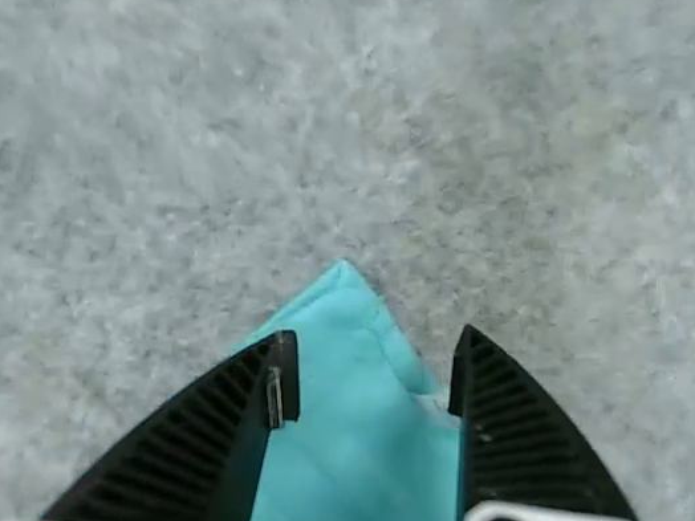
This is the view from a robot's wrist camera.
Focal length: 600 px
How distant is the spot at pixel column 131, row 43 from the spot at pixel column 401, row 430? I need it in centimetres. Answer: approx. 11.7 cm
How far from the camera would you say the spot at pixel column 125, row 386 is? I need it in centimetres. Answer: approx. 14.7 cm
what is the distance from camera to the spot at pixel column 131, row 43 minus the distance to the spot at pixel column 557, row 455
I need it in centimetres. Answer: approx. 4.5 cm
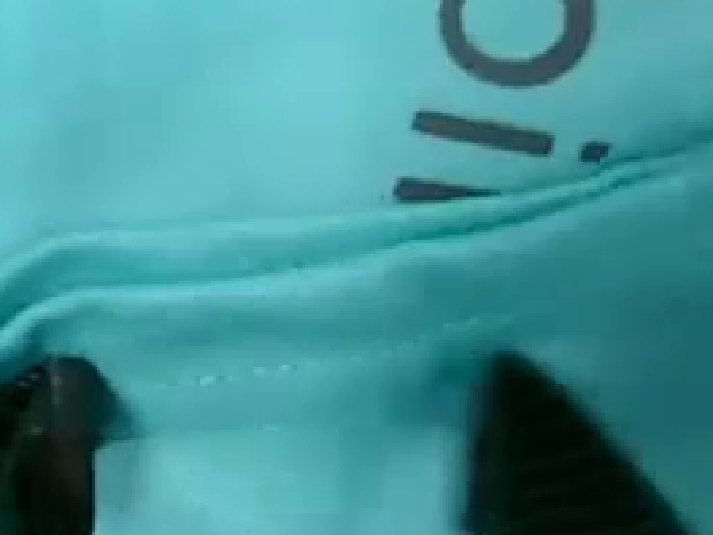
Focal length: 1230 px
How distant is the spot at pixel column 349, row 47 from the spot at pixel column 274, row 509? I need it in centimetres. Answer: approx. 5.1 cm
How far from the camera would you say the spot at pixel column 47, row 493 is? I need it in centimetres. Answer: approx. 11.7 cm
